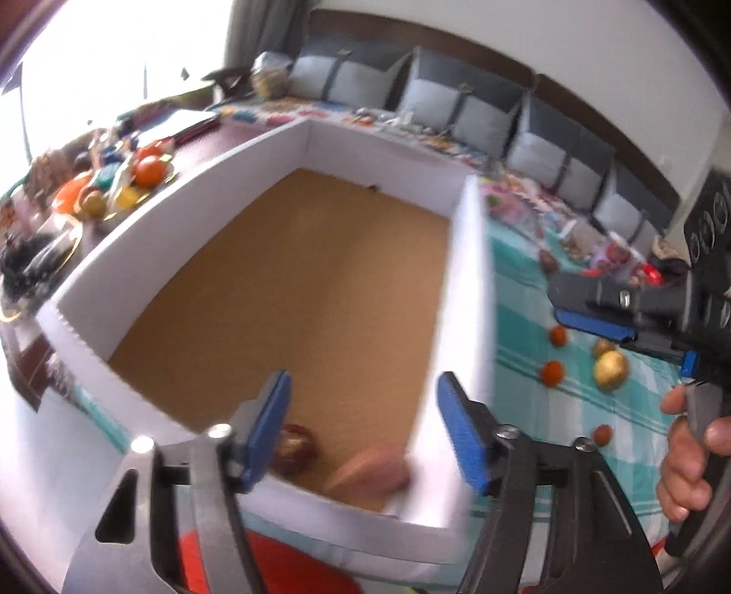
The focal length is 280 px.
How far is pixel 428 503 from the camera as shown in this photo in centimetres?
13.3

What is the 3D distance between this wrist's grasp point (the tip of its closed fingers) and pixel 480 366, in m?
0.09

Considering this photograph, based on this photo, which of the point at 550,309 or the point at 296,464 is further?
the point at 550,309

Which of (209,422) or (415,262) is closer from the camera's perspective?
(209,422)

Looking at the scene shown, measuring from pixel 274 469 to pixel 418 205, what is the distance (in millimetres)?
435

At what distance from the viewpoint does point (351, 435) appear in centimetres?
21.3

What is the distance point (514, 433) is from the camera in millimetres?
70

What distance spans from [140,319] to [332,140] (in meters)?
0.40

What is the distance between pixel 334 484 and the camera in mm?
182

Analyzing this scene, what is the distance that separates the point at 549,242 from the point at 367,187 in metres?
0.45

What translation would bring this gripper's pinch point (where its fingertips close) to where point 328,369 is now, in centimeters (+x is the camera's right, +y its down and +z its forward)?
(-2.9, 2.5, 11.5)

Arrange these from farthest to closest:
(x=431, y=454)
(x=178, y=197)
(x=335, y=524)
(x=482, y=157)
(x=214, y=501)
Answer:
(x=482, y=157) > (x=178, y=197) > (x=431, y=454) > (x=335, y=524) > (x=214, y=501)

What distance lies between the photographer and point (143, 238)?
0.651 ft

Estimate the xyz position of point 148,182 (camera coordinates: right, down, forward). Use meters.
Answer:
(-0.406, -0.227, 0.386)

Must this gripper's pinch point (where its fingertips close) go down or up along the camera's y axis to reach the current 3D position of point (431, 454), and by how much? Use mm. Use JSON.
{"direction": "down", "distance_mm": 70}

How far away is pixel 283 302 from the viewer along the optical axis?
0.28 m

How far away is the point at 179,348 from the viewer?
0.22 meters

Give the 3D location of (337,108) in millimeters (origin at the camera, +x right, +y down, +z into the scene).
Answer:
(-115, -901, 1089)

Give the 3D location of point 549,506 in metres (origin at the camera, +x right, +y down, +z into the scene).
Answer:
(0.205, 0.223, 0.195)

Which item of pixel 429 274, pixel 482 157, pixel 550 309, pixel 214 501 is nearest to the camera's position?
pixel 214 501

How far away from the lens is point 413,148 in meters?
0.40

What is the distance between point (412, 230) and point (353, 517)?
14.81 inches

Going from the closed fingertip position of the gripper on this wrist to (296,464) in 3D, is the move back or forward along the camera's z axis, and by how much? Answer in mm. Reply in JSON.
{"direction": "forward", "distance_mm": 48}

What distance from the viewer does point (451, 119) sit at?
3.478ft

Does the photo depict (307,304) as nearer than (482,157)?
Yes

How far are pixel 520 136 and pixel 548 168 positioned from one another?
0.21 m

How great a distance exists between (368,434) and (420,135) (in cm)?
119.0
